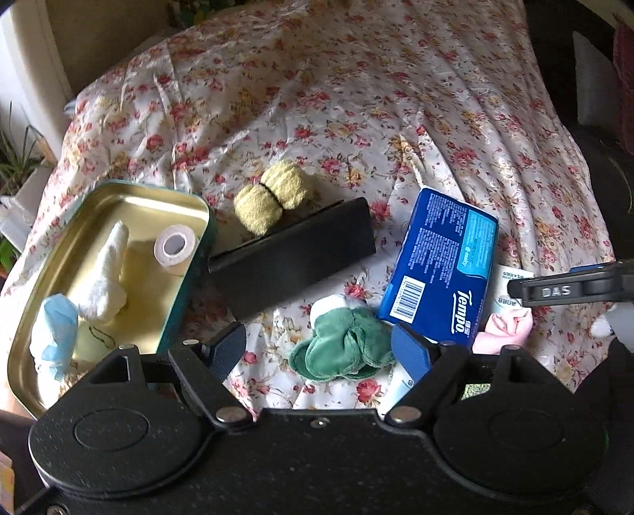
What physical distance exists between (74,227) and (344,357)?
360mm

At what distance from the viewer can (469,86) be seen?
498 mm

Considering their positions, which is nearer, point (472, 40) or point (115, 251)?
point (115, 251)

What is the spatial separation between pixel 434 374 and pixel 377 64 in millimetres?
625

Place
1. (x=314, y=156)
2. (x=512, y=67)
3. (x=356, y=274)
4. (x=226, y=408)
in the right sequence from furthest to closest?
(x=512, y=67) → (x=314, y=156) → (x=356, y=274) → (x=226, y=408)

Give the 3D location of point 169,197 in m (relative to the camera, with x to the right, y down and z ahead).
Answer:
(-0.177, -0.072, 0.310)

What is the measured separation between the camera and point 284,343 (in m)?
0.28

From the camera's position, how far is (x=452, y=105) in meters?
0.46

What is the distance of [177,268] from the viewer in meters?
0.27

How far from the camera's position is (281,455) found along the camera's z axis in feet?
0.16

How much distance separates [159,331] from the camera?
25.7cm

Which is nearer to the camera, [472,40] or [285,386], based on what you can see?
[285,386]

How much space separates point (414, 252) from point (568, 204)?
35.9 cm

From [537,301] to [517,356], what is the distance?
0.418 feet

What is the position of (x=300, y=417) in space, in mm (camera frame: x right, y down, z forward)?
(-4, 37, 61)

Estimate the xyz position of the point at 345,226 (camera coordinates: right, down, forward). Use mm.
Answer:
(25, -32, 289)

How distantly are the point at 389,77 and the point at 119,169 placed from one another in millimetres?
503

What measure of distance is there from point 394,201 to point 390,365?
196 mm

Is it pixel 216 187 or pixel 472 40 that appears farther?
pixel 472 40

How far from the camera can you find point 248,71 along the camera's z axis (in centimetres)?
37.6

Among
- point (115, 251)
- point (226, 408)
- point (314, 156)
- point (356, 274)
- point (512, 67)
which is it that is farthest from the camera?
point (512, 67)

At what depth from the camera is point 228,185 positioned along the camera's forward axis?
34.8 centimetres

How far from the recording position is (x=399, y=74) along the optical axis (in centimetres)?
50.1
